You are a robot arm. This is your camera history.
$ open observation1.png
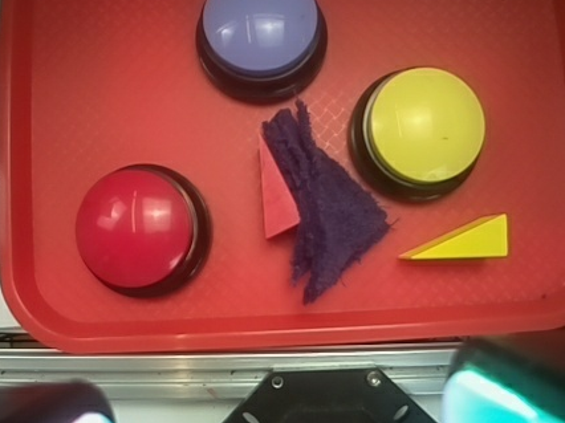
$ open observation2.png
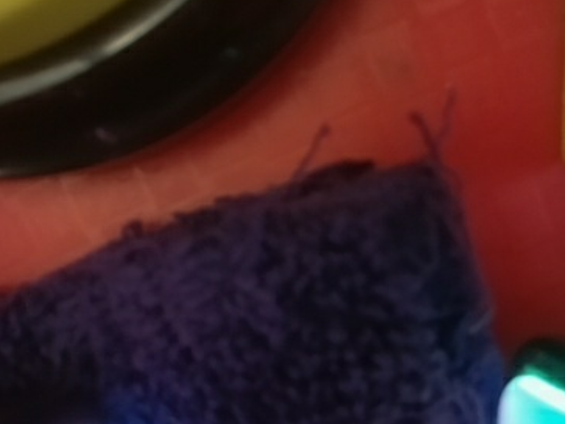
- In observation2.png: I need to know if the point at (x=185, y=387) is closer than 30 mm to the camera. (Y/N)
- N
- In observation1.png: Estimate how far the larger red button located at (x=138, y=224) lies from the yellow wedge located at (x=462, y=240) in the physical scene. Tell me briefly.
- Somewhere around 191 mm.
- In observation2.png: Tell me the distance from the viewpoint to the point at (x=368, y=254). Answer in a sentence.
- That's 60 mm.
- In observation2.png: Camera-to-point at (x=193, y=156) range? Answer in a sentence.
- The point at (x=193, y=156) sits about 64 mm away.
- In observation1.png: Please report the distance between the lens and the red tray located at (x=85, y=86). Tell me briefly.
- Roughly 300 mm.
